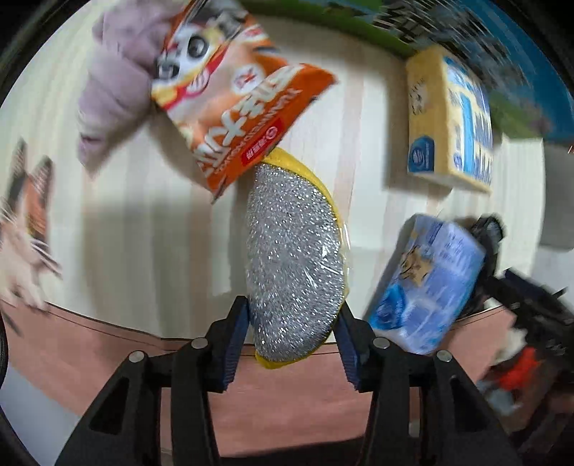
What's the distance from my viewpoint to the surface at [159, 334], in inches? 4.6 inches
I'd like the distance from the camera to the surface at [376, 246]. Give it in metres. 0.134 metres
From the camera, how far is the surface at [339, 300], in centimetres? 9.8 centimetres
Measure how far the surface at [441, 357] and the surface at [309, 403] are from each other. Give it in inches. 5.4 inches
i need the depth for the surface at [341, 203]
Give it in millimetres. 123 millimetres
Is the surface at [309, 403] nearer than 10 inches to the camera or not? yes
